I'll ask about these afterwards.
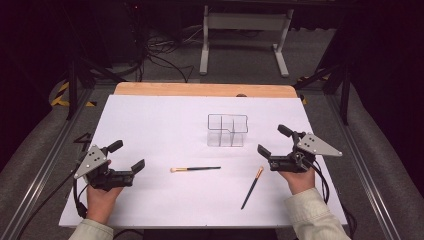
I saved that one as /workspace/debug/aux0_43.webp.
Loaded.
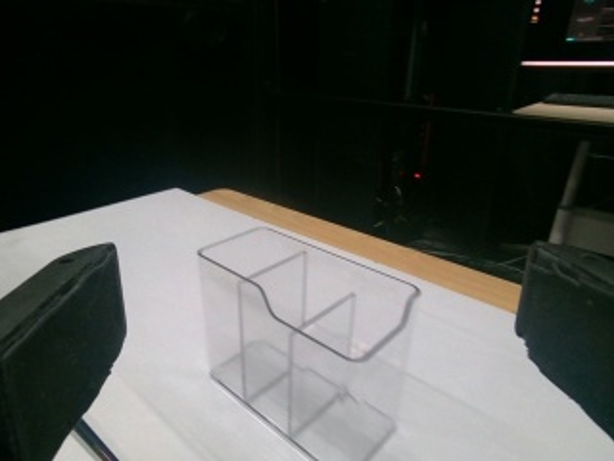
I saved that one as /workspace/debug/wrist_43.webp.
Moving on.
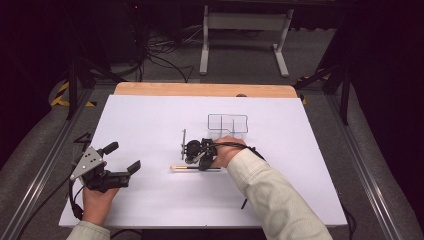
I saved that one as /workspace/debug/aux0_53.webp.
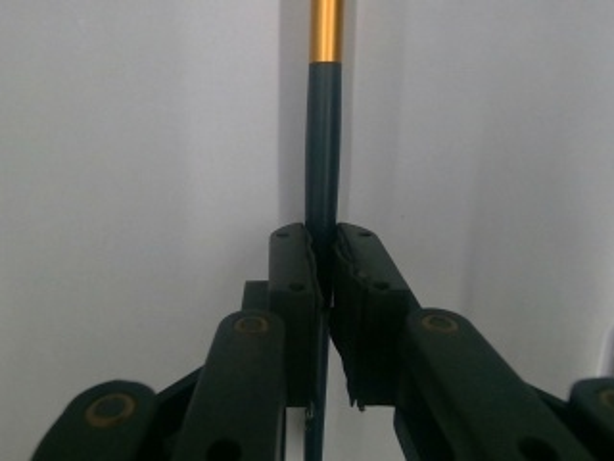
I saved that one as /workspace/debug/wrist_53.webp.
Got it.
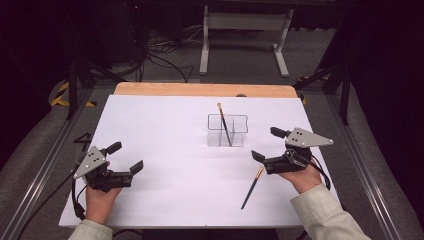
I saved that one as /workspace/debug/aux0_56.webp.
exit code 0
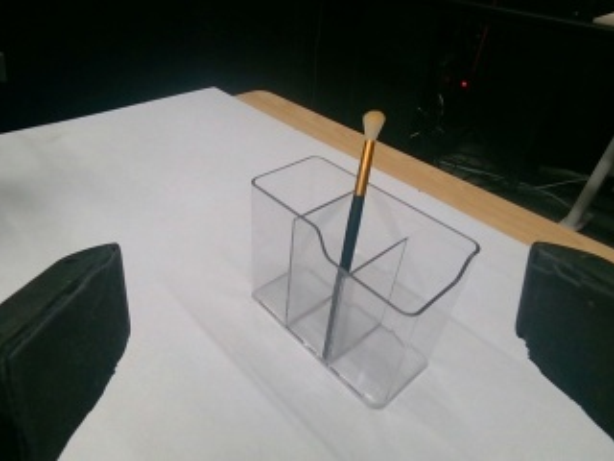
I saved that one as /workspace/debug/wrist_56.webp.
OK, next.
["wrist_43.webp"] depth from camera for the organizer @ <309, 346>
0.7ft.

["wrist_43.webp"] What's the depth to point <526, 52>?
That's 4.8ft.

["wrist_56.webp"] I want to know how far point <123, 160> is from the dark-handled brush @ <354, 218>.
My estimate is 1.1ft.

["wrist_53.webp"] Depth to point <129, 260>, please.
0.4ft from the camera.

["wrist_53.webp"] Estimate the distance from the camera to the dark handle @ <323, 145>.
It's roughly 0.3ft from the lens.

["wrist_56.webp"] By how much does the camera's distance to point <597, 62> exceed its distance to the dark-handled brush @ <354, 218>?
About 4.8ft further away.

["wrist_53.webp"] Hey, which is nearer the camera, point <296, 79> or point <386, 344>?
That's point <386, 344>.

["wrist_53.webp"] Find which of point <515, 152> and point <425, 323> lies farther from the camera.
Point <515, 152> sits farther back.

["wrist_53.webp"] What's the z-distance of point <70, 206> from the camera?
It's 0.4ft away.

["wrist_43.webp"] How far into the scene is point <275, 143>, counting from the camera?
5.3ft or so.

